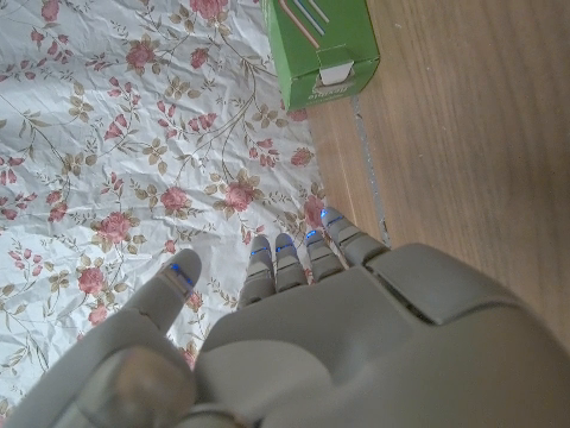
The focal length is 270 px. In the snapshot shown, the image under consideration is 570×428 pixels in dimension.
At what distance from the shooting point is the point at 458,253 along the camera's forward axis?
0.174 m

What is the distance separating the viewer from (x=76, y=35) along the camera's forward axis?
0.537 metres

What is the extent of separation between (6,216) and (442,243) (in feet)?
2.292

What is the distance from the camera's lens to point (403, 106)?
199 millimetres

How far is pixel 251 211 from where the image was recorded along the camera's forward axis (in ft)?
1.676

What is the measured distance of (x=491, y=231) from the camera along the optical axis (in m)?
0.143

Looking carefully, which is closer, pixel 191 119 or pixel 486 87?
pixel 486 87

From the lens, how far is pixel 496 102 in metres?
0.124

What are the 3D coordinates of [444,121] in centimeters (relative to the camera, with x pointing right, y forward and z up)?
(9.4, 16.0, 5.0)

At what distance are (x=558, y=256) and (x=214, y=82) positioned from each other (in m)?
0.553

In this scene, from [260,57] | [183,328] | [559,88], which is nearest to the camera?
[559,88]

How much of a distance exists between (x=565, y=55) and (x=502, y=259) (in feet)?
0.286

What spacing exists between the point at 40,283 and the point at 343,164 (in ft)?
1.916

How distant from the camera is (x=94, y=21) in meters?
0.537

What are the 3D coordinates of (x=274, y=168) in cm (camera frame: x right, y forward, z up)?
(-2.0, 52.5, 8.2)

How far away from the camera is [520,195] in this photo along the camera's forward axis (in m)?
0.122

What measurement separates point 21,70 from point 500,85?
2.505 feet

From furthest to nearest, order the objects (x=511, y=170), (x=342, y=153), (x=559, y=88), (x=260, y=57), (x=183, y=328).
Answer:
(x=260, y=57) → (x=183, y=328) → (x=342, y=153) → (x=511, y=170) → (x=559, y=88)

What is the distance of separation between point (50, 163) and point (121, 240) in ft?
0.663

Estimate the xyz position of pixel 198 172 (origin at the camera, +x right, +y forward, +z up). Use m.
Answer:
(-0.167, 0.514, 0.072)

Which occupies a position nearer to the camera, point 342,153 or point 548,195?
point 548,195

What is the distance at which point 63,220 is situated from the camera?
492 millimetres

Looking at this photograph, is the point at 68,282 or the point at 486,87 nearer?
the point at 486,87
